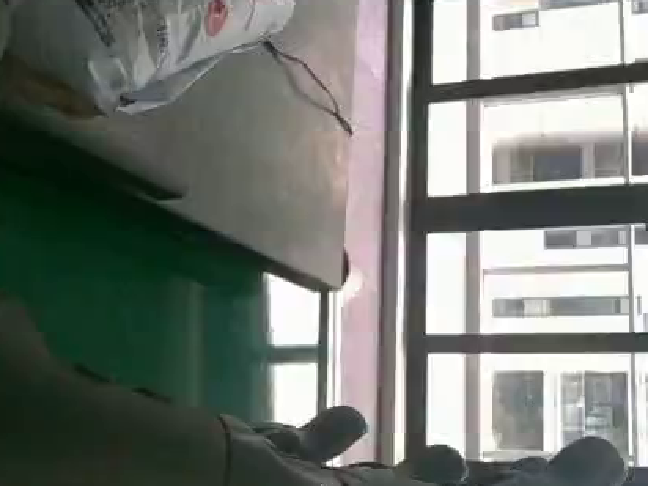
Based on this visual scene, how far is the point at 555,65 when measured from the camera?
72.63 inches

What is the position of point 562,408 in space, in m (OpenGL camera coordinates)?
(0.654, -0.456, -1.778)

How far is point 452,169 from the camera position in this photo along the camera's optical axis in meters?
1.899

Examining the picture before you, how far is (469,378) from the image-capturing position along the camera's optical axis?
6.159ft

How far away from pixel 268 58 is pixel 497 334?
144.9cm

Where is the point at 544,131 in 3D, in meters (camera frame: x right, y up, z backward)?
(0.614, 0.313, -1.843)

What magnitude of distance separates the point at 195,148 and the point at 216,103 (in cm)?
4.2

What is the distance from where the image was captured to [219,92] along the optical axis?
19.92 inches

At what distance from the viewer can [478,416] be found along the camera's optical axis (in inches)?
73.21

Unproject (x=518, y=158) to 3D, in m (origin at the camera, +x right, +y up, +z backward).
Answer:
(0.543, 0.239, -1.862)

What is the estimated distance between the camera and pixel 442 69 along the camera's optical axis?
75.59 inches

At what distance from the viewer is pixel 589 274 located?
1771 millimetres

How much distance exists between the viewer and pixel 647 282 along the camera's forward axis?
1702 millimetres

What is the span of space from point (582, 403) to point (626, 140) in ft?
2.392

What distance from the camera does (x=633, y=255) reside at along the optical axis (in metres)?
1.724
